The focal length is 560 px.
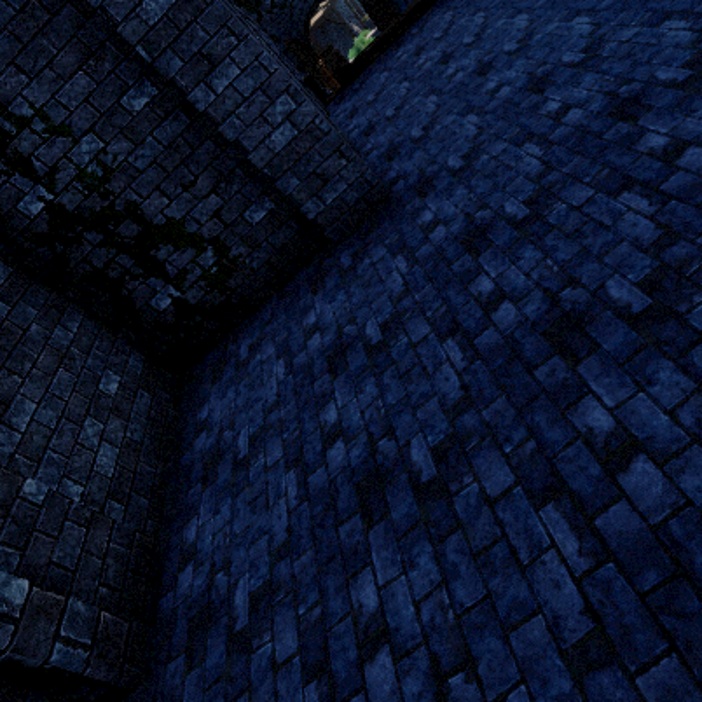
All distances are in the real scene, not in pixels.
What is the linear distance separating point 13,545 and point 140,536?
1.02 meters

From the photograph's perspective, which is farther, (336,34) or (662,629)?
(336,34)

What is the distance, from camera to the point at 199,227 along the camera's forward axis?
20.2 feet

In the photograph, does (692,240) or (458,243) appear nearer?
(692,240)

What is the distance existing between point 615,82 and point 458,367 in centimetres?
283

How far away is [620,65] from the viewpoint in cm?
436

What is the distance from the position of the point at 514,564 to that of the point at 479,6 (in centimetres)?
862

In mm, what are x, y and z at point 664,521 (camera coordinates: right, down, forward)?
(1254, 672, 2175)

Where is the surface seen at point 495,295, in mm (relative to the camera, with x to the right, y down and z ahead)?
(1001, -387, 3747)

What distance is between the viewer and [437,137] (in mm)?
6151

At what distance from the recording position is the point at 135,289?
6.41 m

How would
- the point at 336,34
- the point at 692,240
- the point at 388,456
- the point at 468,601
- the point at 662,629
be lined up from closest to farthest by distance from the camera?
the point at 662,629 → the point at 468,601 → the point at 692,240 → the point at 388,456 → the point at 336,34

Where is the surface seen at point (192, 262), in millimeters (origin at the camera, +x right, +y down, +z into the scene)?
(-1725, -1006, 6344)

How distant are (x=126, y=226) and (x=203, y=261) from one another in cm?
84

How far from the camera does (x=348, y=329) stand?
490 cm

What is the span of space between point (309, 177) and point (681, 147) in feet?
11.6

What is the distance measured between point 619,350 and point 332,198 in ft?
12.6

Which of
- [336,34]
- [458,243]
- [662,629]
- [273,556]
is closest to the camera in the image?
[662,629]

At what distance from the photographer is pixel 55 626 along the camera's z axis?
382 cm

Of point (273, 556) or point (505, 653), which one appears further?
point (273, 556)

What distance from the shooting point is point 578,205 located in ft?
12.1

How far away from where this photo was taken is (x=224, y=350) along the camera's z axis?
21.8 feet

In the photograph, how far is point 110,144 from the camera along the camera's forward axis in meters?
5.57
